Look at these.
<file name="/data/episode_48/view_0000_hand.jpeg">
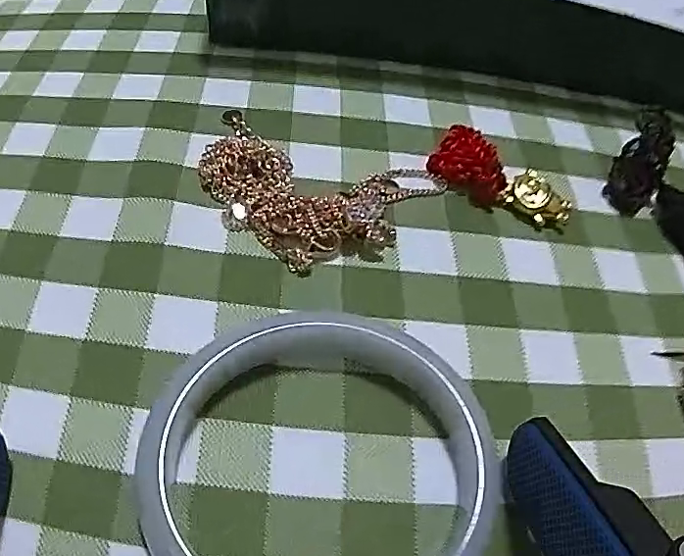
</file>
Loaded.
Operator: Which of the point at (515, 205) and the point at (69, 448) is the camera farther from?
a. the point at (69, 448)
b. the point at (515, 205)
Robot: b
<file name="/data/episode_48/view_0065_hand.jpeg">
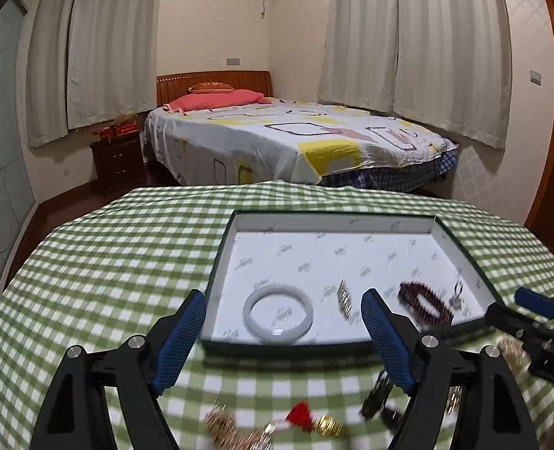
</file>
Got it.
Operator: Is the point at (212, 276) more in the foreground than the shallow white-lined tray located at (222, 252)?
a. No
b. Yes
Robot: b
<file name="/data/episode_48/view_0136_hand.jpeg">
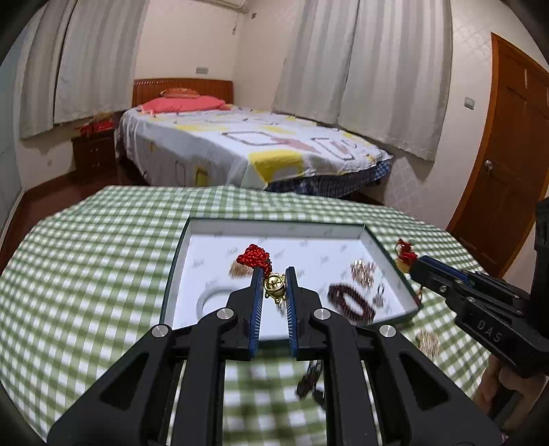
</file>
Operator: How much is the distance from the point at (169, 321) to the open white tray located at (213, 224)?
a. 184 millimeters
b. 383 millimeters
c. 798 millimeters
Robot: a
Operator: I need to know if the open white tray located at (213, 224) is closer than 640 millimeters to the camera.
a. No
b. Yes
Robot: b
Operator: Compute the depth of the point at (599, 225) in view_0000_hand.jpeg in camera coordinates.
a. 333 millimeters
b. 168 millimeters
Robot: b
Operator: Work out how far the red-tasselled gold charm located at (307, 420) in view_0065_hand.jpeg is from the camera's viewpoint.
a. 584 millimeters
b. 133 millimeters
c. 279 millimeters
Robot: b
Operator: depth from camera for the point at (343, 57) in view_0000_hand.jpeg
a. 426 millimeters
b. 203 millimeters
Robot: b
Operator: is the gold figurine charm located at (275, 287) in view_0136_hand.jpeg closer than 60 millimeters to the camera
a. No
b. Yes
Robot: a
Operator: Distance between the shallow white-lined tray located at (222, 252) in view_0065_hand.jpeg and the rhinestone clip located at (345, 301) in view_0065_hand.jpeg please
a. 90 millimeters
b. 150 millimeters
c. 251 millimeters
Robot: b
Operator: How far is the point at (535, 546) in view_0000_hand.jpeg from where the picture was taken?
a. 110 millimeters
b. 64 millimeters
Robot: a
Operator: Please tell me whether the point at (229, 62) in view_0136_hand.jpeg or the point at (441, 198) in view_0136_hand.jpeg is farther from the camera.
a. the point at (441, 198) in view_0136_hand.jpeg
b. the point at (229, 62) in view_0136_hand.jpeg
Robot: b
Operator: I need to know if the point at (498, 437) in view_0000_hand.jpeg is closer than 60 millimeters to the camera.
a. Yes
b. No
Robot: b
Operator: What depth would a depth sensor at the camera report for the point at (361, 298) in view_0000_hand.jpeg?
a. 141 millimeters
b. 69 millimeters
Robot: a
